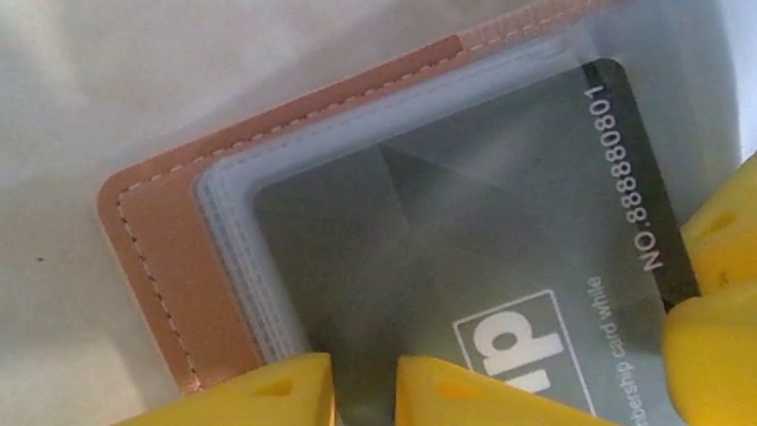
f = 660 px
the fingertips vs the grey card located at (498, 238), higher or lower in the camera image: lower
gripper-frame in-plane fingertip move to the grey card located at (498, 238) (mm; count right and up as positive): 18, 20
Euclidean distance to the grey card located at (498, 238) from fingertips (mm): 29
